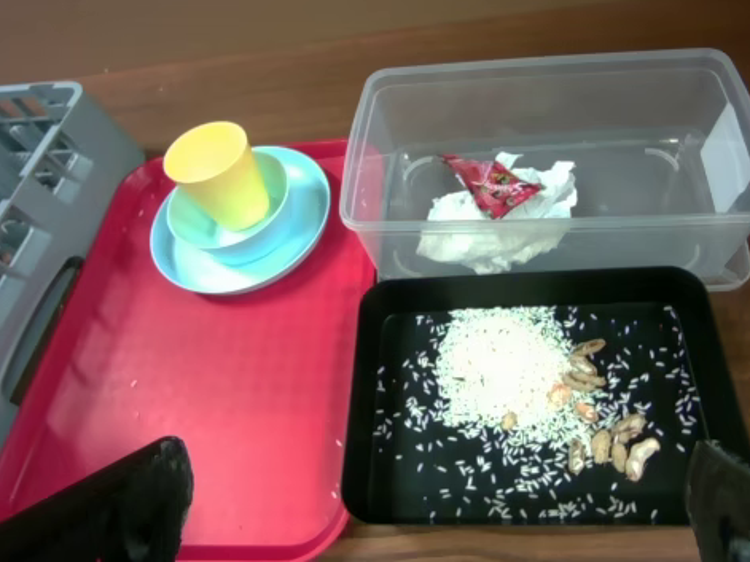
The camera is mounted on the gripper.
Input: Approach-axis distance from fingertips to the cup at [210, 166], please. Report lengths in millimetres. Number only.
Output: 380
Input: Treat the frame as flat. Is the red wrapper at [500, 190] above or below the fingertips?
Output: Above
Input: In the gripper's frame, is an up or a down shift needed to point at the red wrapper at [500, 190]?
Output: down
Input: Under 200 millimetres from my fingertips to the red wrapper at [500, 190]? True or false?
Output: False
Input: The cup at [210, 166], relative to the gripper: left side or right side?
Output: left
